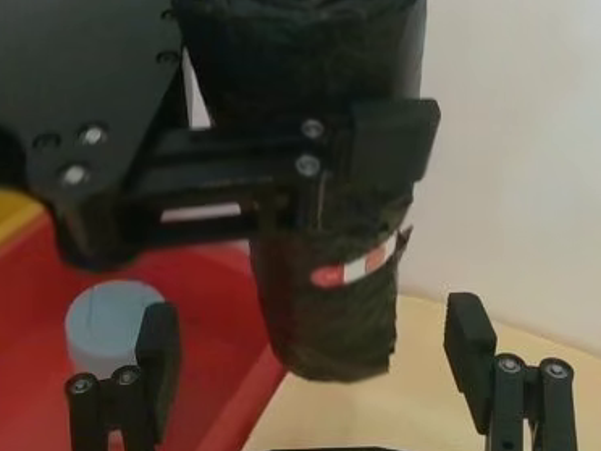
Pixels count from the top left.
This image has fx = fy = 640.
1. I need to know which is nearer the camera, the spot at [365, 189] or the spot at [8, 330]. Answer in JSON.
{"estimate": "spot at [365, 189]"}
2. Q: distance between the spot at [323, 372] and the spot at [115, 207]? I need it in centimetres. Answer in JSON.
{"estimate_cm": 12.3}
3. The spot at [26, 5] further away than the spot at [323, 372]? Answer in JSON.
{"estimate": false}
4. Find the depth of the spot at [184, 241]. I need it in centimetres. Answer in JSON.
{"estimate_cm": 12.2}
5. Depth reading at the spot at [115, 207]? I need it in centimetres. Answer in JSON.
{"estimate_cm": 10.8}
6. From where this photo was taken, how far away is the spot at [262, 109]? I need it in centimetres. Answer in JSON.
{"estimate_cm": 12.1}
